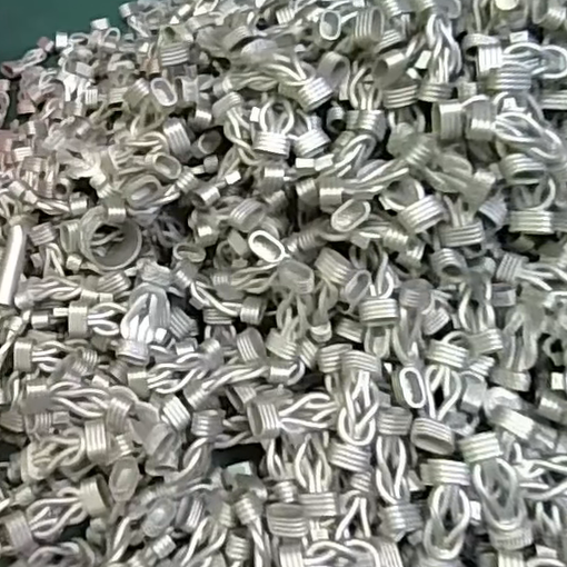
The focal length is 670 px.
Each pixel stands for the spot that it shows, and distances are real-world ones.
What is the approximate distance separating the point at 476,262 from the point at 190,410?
0.462 ft

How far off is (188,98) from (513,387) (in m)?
0.18

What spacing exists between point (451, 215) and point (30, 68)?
1.028 feet

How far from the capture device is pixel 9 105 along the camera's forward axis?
0.42 m

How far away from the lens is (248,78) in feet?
0.97

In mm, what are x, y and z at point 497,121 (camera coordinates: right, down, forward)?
(74, -61, 262)

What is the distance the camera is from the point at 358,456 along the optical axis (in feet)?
0.93

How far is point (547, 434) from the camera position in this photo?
30.7cm

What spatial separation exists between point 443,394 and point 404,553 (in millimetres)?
62

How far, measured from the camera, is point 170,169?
29.4 cm

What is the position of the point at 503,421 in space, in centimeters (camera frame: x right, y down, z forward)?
(7.8, 4.9, 29.4)

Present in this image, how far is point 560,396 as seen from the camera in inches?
11.66

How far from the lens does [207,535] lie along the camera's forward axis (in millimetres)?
294

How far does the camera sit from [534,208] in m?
0.29

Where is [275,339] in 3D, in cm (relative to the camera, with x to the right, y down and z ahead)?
(-0.7, 2.2, 30.3)

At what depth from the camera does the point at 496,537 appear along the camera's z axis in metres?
0.29
